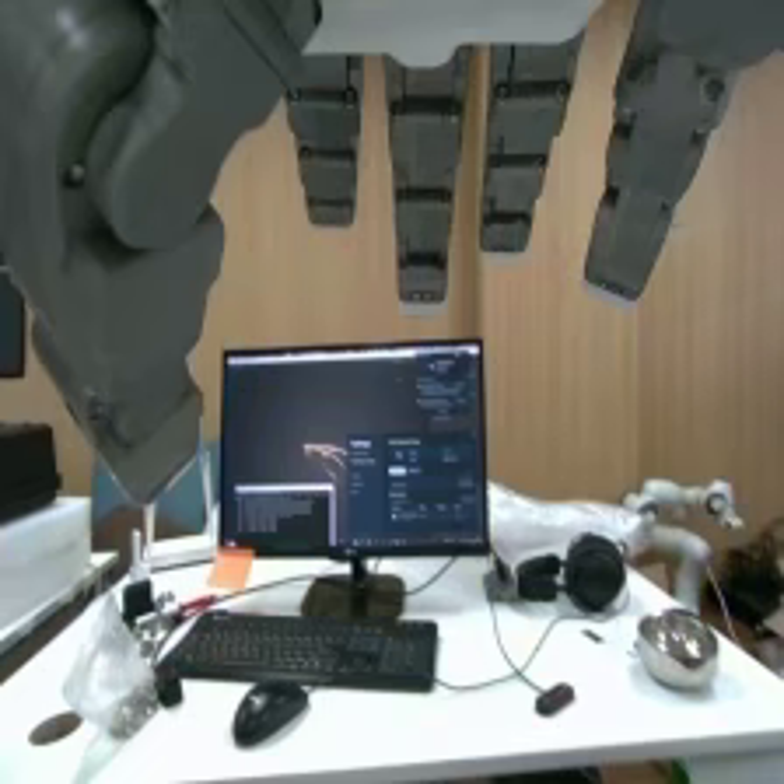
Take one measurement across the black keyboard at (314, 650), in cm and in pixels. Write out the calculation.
True size ≈ 44.9 cm
Edges: (177, 644), (436, 657)
Apparent size = √((436 - 177)² + (657 - 644)²) = 259 px
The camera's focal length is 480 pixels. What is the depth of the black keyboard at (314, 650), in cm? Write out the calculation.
Depth = focal length · true size / apparent size = 480 · 44.9 / 259 = 83.2 cm
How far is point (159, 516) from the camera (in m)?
2.30
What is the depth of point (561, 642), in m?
0.83
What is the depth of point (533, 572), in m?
1.01
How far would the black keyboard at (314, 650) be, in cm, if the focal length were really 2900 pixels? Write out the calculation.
Depth = focal length · true size / apparent size = 2900 · 44.9 / 259 = 502.7 cm
